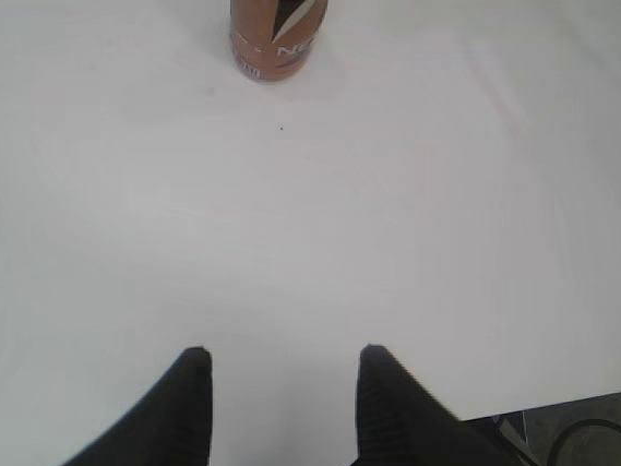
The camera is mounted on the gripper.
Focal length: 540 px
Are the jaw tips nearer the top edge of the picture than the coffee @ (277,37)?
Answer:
No.
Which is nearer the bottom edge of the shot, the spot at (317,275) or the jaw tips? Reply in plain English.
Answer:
The jaw tips are closer to the bottom edge than the spot at (317,275).
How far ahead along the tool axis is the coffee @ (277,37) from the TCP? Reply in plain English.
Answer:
Something like 9.0 inches.
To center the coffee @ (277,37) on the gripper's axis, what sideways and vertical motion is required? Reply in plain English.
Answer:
0.1 inches left and 2.9 inches up to line up with the coffee @ (277,37).
